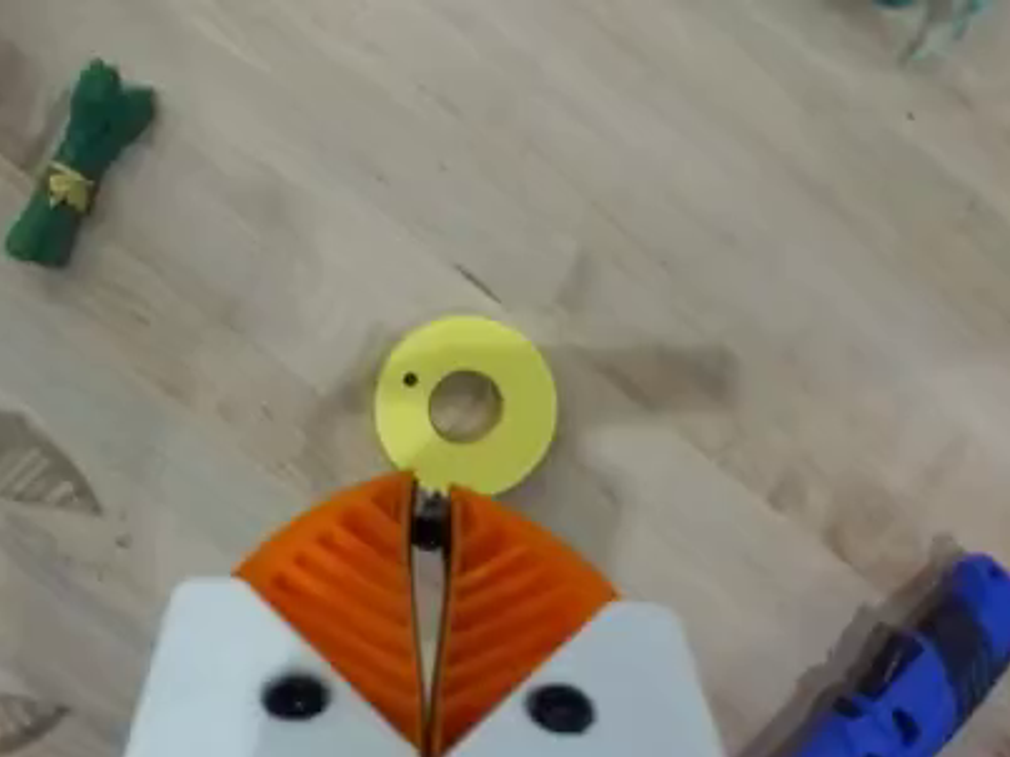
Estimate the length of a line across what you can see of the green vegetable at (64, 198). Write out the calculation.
Real span ≈ 9.4 cm
Edges: (33, 262), (124, 80)
Span in the image = √((124 - 33)² + (262 - 80)²) = 203 px
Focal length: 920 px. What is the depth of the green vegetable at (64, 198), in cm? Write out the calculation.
Depth = focal length × real span / span in the image = 920 × 9.4 / 203 = 42.6 cm
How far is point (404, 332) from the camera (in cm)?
45.7
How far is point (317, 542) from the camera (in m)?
0.173
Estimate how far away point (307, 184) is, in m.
0.451
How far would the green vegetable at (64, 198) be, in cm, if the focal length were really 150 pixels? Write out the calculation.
Depth = focal length × real span / span in the image = 150 × 9.4 / 203 = 6.9 cm
